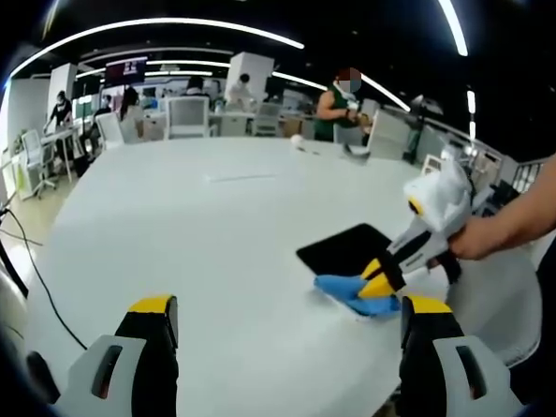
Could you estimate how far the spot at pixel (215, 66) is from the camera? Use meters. 4.801 meters
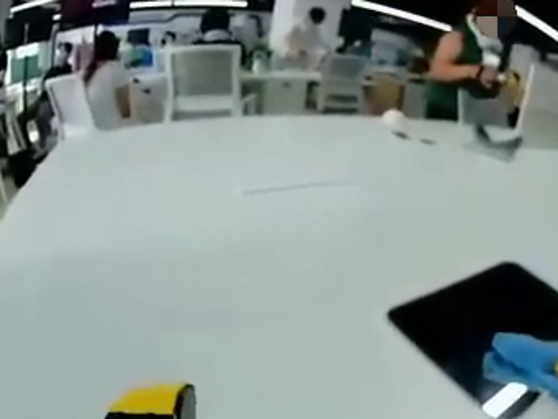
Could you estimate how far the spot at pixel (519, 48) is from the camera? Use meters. 4.437 meters
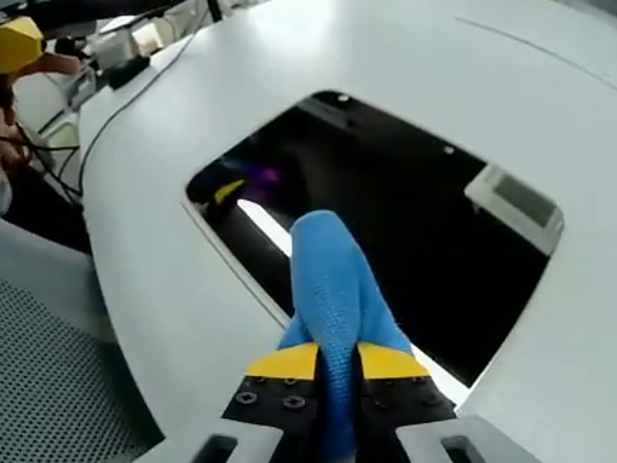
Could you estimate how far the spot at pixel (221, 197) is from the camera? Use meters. 0.203 meters
